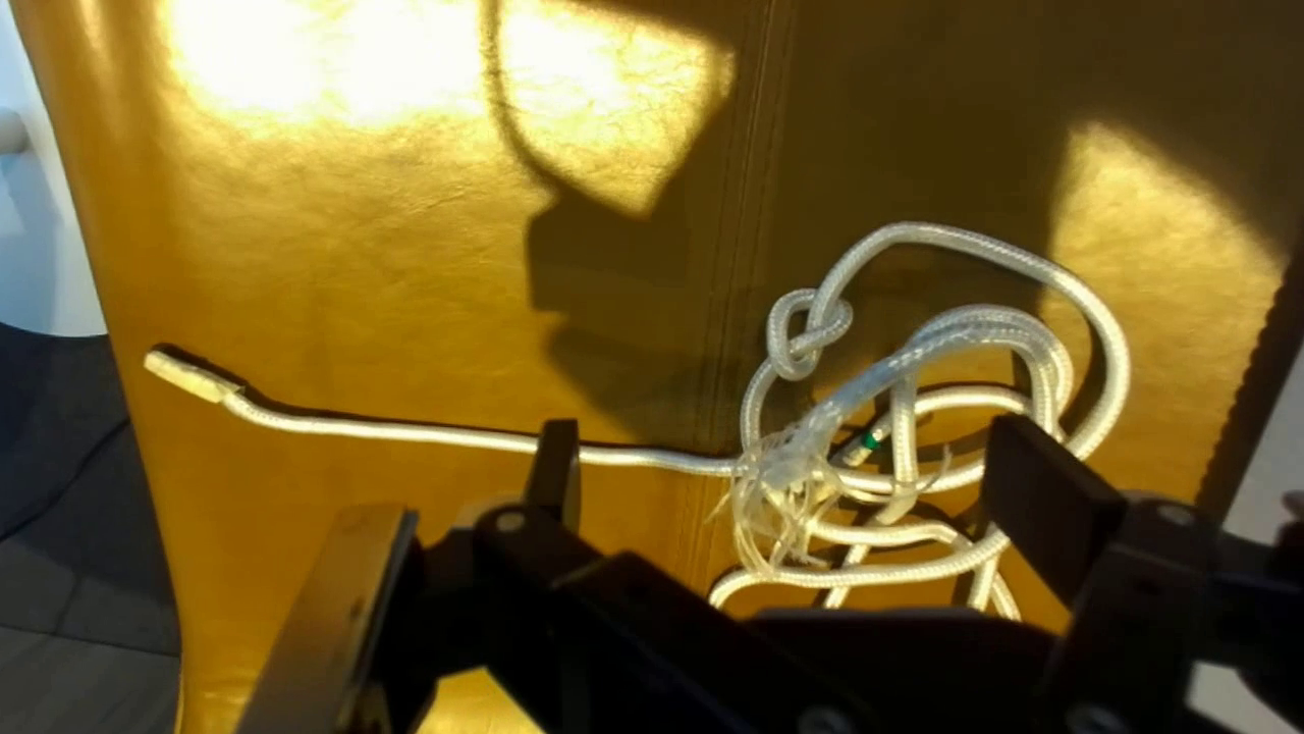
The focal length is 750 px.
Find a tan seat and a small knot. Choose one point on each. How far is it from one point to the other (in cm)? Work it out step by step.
Tan seat: at (464, 210), depth ≈ 23.4 cm
Small knot: at (795, 353), depth ≈ 23.2 cm
Offset across the image ≈ 11.2 cm
Depth offset = 23.4 - 23.2 = 0.2 cm
Distance = √(offset across the image² + depth offset²) = √(11.2² + 0.2²) = 11.2 cm
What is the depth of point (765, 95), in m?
0.211
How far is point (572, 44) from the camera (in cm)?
21.2
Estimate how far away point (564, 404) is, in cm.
25.6
